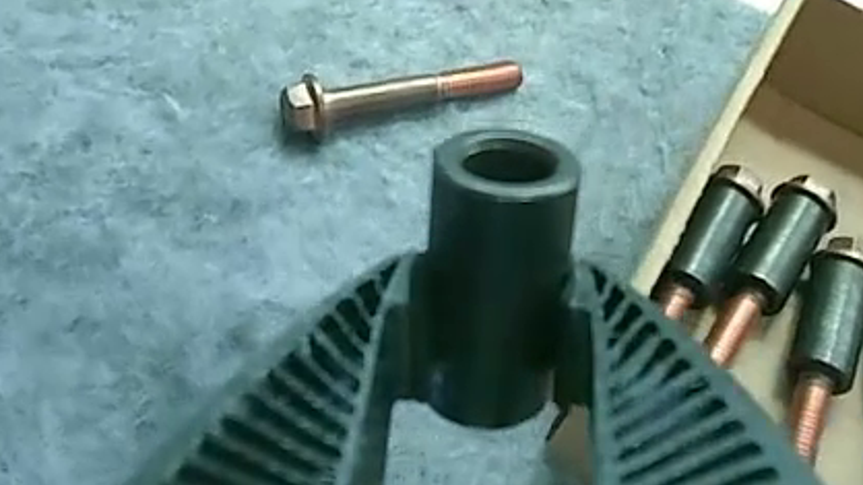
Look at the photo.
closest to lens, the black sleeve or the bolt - The black sleeve.
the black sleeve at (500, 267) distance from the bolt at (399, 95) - 17 centimetres.
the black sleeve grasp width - 2 centimetres.
